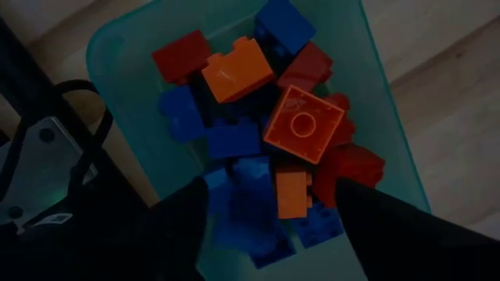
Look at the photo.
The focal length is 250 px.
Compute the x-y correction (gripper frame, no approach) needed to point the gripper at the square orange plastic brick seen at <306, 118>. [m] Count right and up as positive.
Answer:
0.019, 0.022
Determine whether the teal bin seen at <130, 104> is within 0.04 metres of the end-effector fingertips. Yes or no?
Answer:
no
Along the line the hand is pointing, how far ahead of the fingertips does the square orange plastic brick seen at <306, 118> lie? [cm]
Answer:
3.3
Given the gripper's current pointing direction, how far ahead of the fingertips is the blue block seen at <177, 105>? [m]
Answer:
0.054
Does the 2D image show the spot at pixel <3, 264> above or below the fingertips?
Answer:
below
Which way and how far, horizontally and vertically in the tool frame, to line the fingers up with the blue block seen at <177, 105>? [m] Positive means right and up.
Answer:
-0.055, 0.024
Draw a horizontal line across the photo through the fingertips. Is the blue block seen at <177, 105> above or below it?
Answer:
above
